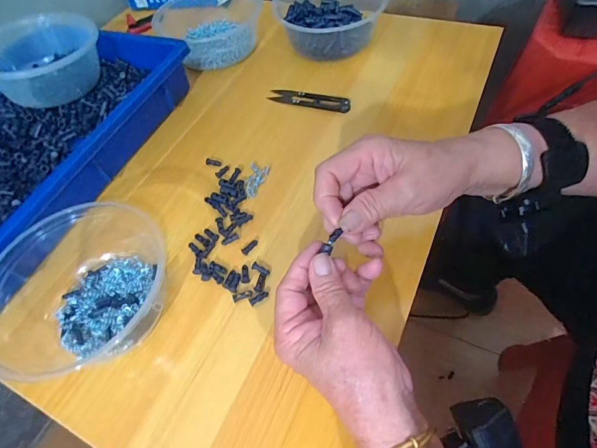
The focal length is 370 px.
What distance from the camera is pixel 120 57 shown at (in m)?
0.48

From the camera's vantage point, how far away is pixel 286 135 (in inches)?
16.10

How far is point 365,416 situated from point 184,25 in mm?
608

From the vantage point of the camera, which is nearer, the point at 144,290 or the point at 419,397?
the point at 144,290

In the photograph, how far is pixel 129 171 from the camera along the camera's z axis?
15.87 inches

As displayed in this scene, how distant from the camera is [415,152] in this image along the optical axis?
238 mm

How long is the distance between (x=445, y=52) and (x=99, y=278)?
0.49 metres

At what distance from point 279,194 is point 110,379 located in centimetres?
21.1

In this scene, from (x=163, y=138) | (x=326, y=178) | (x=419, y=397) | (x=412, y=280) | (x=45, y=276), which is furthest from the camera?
(x=419, y=397)

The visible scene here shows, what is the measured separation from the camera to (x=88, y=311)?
0.992 ft

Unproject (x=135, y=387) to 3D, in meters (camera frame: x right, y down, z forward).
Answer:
(-0.123, 0.123, 0.274)

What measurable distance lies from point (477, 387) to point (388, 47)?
0.63 m

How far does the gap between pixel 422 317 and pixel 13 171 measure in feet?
2.41

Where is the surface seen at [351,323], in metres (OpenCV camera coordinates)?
(0.031, 0.058, 0.213)

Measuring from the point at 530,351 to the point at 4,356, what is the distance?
0.81m

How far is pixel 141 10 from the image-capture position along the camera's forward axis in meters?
0.62

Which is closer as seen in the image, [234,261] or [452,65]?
[234,261]

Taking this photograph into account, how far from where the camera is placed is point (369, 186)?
0.856 ft

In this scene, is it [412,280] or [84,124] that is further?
[84,124]

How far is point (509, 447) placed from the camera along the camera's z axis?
0.709 feet

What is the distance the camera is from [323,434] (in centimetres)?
24.3

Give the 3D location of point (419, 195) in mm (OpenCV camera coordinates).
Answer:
(77, -18, 230)

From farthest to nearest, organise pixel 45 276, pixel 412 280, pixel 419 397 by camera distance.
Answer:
pixel 419 397 → pixel 45 276 → pixel 412 280
